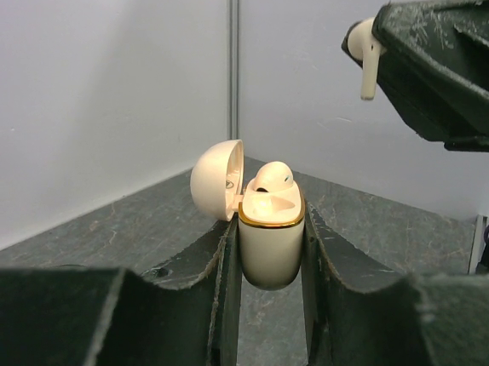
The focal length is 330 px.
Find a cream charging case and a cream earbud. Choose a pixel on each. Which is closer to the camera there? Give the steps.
Cream charging case: pixel (271, 217), depth ≈ 10.7 cm
Cream earbud: pixel (366, 49), depth ≈ 13.1 cm
Depths: 10.7 < 13.1
Closer to the camera: cream charging case
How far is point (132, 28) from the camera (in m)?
0.719
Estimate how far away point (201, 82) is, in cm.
93.2
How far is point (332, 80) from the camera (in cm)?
86.3
